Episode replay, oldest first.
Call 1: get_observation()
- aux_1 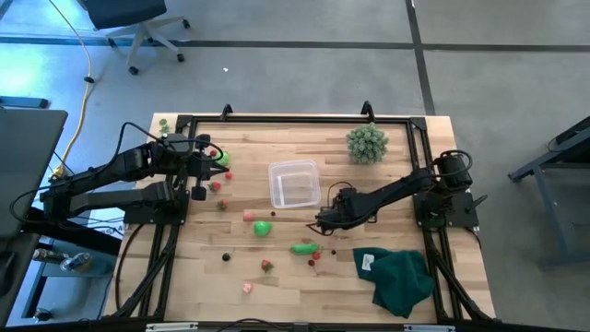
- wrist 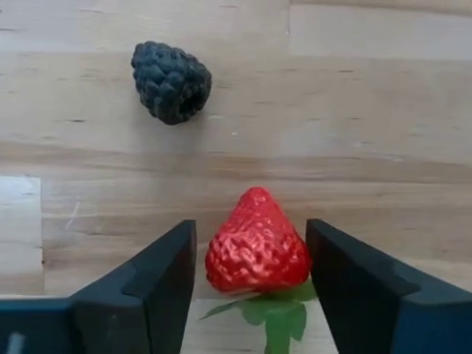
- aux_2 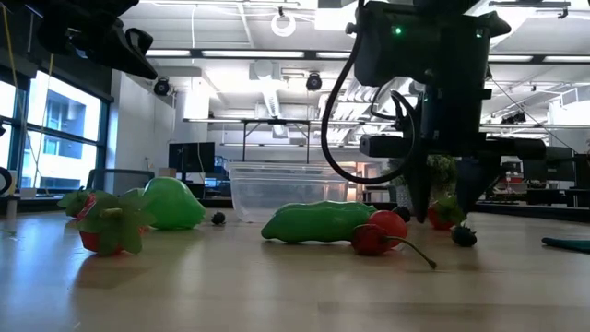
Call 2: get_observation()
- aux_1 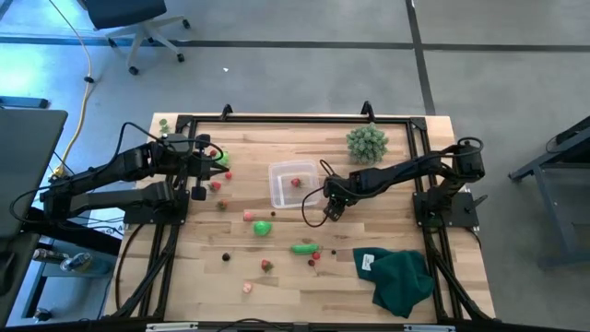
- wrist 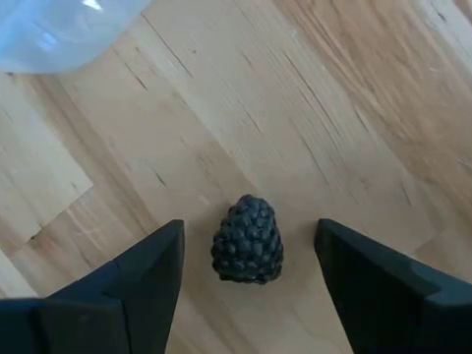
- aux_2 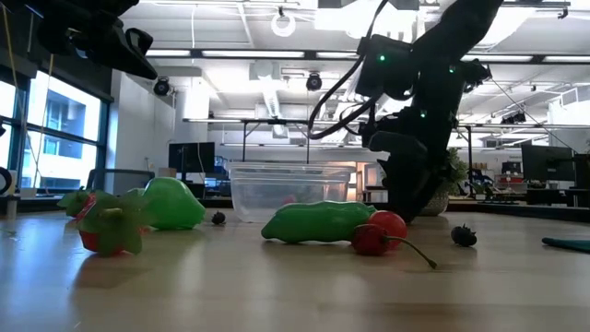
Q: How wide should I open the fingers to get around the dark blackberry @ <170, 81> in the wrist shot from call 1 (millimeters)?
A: 27 mm
